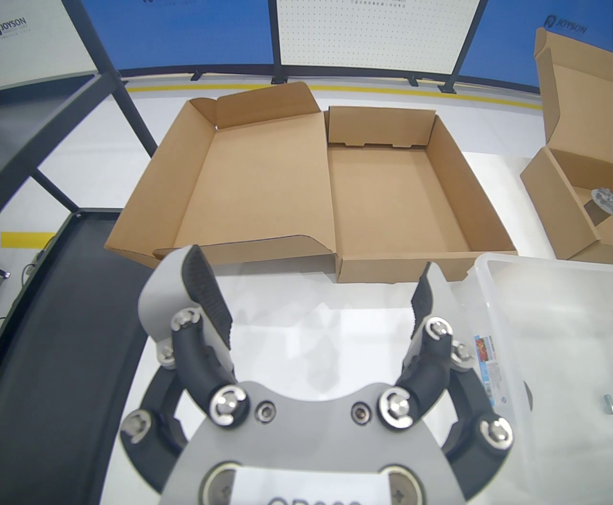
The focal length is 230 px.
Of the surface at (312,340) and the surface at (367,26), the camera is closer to the surface at (312,340).
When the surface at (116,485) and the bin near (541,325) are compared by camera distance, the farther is the bin near (541,325).
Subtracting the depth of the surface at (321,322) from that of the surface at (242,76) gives one hundred thirty-three centimetres.
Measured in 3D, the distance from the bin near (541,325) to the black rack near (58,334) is sixty-three centimetres.
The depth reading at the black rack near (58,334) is twenty-eight centimetres.
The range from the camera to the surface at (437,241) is thirty-four centimetres.
